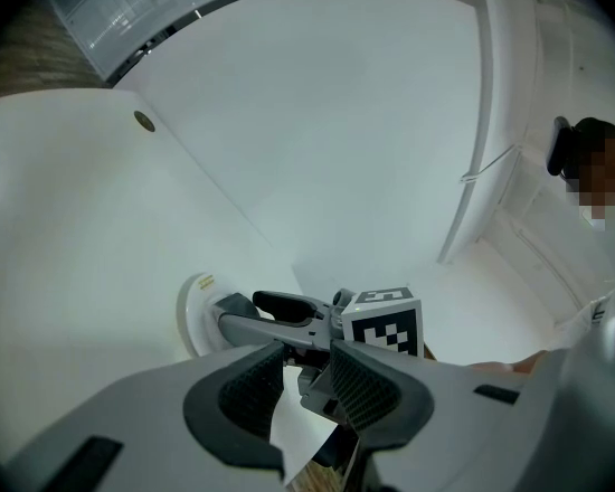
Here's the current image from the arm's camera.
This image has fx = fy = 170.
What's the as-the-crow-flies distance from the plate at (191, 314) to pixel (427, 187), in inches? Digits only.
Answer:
45.4
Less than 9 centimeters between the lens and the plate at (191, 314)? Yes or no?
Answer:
no
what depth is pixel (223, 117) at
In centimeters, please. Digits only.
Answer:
36.2
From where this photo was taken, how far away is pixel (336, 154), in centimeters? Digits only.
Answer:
55.2
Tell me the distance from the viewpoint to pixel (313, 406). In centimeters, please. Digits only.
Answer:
14.7
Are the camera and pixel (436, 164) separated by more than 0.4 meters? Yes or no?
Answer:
yes
